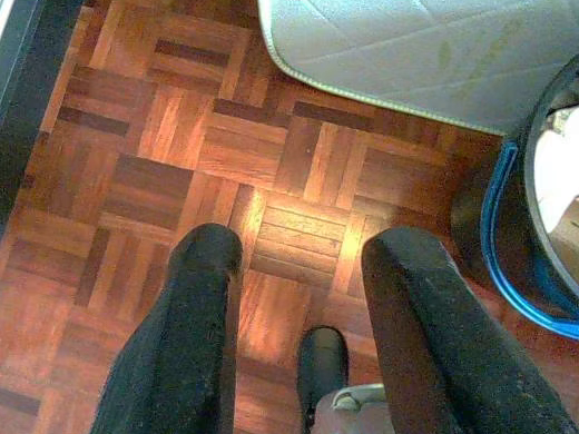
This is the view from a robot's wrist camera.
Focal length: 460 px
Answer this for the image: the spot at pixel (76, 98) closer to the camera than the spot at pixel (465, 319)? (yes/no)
no
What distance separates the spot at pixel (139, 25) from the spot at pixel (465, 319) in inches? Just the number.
31.0
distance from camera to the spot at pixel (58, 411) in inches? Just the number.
25.4
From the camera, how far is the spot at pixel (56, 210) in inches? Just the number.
27.3
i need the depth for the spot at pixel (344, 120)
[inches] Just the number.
27.5
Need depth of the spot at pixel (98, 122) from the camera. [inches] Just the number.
28.0
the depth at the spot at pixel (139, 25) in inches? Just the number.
28.7
